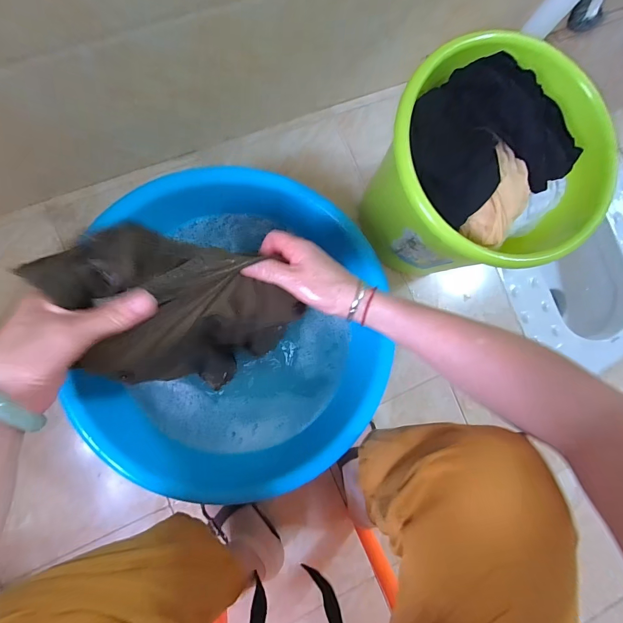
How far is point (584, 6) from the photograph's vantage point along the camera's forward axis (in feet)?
2.393

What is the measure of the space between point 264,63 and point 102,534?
2.822ft

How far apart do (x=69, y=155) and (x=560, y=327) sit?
1.019 m

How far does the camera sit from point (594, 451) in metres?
0.249

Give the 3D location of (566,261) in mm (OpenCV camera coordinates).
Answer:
(691, -135, 954)

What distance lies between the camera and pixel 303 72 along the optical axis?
24.62 inches

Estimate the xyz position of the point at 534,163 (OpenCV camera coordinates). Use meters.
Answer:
(0.299, -0.198, 0.472)

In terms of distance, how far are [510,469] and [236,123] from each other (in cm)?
70.4

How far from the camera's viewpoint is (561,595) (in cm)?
24.8

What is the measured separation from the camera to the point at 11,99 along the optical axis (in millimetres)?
441

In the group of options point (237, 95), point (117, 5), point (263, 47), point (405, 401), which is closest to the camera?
point (117, 5)

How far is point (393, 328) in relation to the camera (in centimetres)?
33.0

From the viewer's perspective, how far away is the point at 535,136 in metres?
0.467

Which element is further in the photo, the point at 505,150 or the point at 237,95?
the point at 237,95

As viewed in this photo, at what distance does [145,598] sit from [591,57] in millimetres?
1313

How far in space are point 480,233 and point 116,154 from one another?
0.601m

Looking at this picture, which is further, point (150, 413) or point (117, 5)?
point (150, 413)

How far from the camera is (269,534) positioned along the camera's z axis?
0.623 m

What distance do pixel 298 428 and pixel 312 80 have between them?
634 mm

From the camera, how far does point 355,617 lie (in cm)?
65.5

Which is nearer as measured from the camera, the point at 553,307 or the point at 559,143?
the point at 559,143

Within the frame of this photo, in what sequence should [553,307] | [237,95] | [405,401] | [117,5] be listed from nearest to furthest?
[117,5] → [237,95] → [405,401] → [553,307]

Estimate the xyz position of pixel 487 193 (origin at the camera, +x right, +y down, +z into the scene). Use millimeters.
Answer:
(231, -155, 463)
